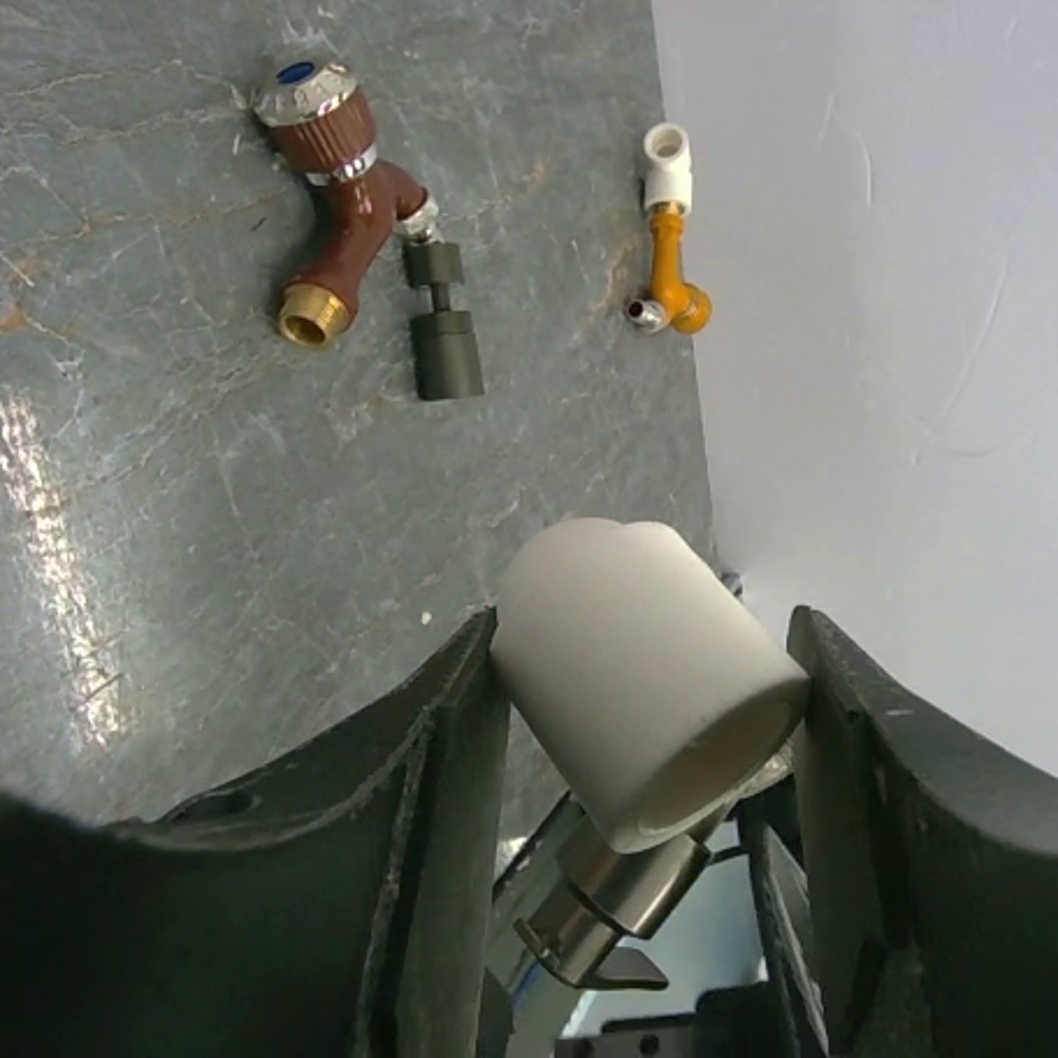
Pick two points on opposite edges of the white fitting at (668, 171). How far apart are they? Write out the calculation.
Actual size ≈ 6.1 cm
Endpoints: (668, 124), (668, 203)
Size in the image = 203 - 124 = 79 px
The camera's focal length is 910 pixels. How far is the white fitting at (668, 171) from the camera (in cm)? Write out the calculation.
Distance = focal length × actual size / size in the image = 910 × 6.1 / 79 = 70.3 cm
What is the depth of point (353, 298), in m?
0.345
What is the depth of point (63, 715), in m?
0.255
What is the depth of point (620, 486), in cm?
65.0
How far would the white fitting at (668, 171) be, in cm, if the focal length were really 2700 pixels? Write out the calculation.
Distance = focal length × actual size / size in the image = 2700 × 6.1 / 79 = 208.5 cm
